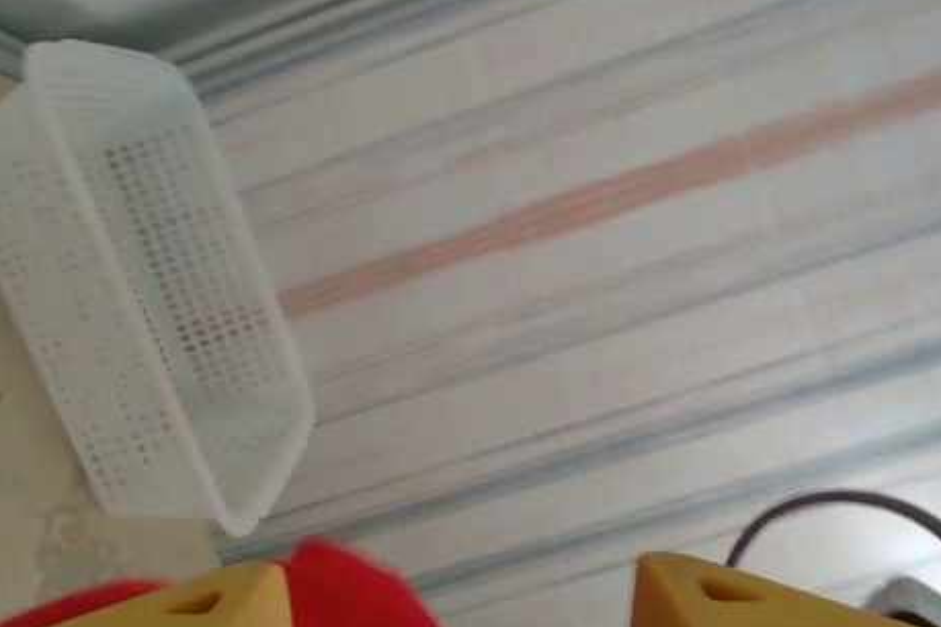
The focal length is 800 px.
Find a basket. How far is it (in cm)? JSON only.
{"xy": [156, 222], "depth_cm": 72.4}
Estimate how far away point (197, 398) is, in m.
0.742
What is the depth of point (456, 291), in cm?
76.6
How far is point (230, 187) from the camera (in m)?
0.728
